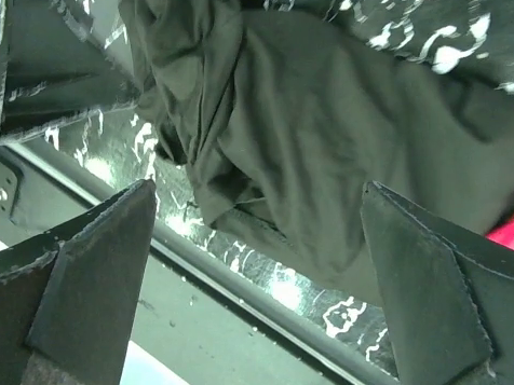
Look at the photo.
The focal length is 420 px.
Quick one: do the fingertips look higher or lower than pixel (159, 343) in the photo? The fingertips are higher in the photo.
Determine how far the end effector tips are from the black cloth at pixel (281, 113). Something like 0.126m.
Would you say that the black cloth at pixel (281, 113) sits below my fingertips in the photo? No.
